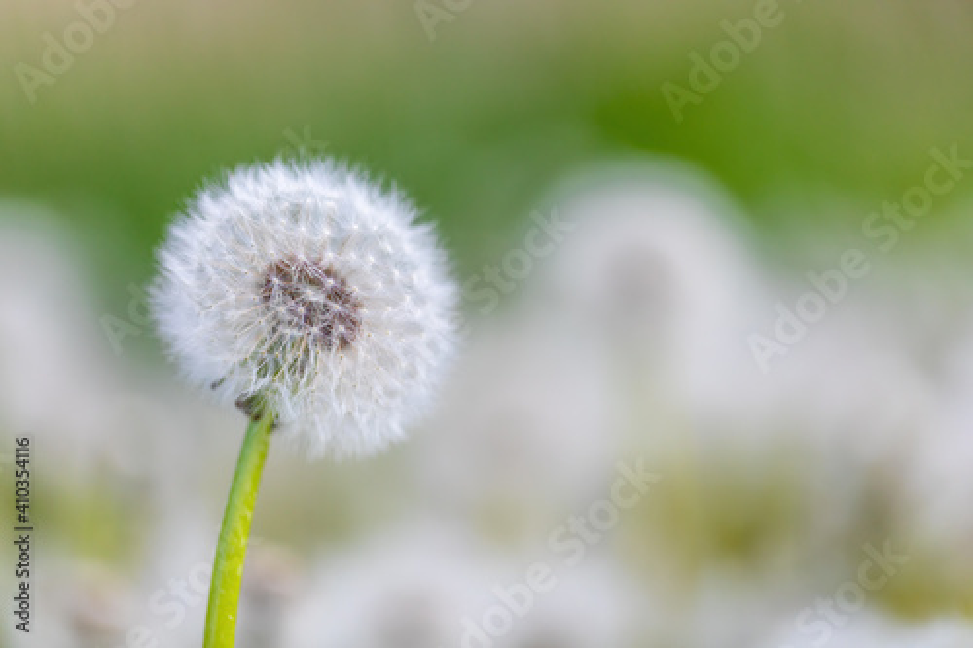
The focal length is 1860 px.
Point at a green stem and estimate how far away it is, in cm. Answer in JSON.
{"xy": [236, 536], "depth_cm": 23.8}
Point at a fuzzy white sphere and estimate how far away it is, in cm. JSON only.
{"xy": [308, 302], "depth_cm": 27.2}
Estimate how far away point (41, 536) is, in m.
0.384
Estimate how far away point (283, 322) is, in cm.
27.0
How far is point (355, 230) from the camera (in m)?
0.288
